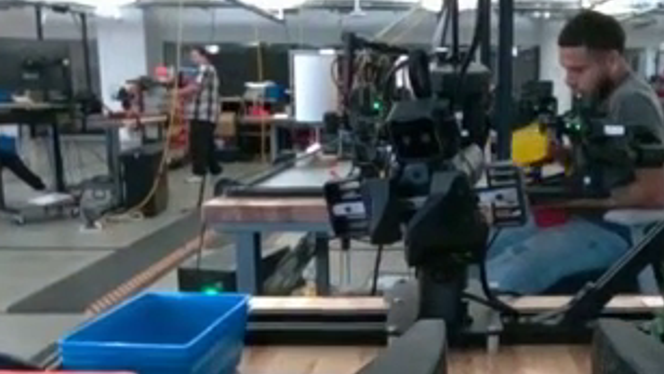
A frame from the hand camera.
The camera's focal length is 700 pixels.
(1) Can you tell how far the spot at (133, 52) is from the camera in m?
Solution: 5.37 m
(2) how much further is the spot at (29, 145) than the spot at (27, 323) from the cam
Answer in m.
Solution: 2.06 m
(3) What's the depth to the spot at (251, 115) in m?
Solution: 4.99 m
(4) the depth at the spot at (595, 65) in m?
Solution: 1.80 m
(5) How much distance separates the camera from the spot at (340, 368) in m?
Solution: 0.71 m
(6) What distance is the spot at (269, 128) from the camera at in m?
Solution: 5.01 m
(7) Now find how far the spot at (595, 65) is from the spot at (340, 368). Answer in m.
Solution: 1.39 m
